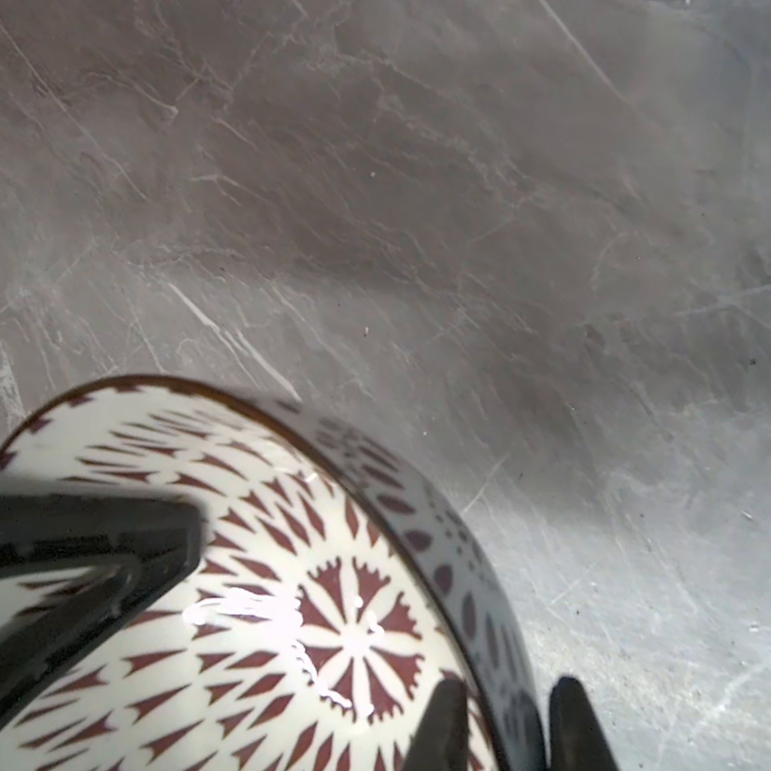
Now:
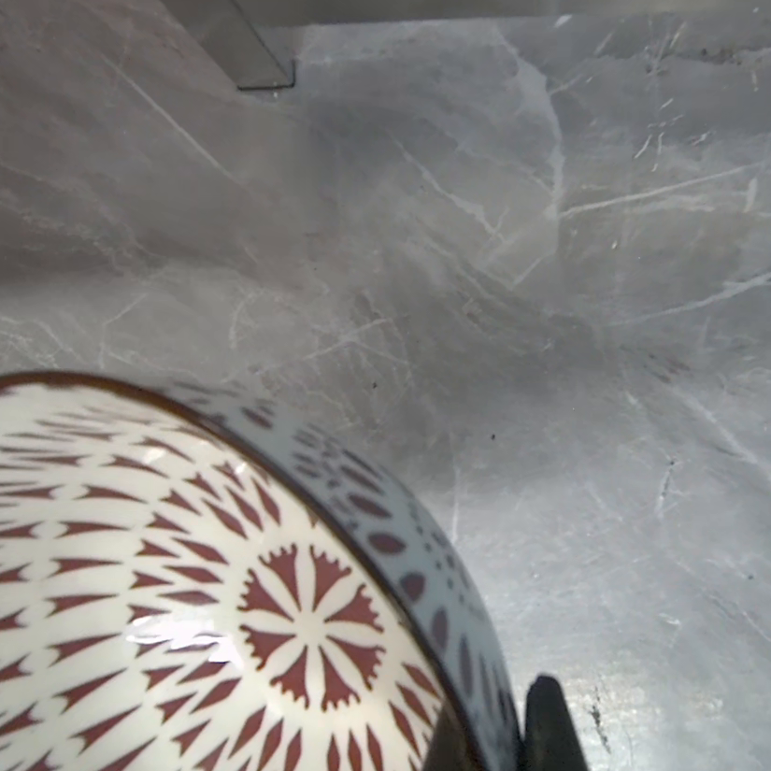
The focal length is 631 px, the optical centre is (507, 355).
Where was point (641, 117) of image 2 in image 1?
out of view
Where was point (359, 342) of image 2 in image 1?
[742, 307]
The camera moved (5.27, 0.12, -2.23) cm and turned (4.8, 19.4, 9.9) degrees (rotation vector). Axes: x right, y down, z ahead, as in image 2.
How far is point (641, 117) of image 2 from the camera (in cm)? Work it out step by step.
Match in image 1: out of view, so can't triangulate
Estimated depth ≈ 21.8 cm
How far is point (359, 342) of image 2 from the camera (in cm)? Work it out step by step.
Match in image 1: (742, 307)
Lens distortion: small
Without the rotation = (742, 307) rotated by (-4.8, -19.4, -9.9) degrees = (512, 342)
Disparity in x = 512 − 359 = 153 px
Pixels from centre = 512 − 507 = 5 px
Depth = (focal length × move right − pixels from centre × move ahead) / disparity = (631 × 5.27 − 5 × (-2.23)) / 153 = (3325.37 − (-11.15)) / 153 = 3336.52 / 153 = 21.8 cm
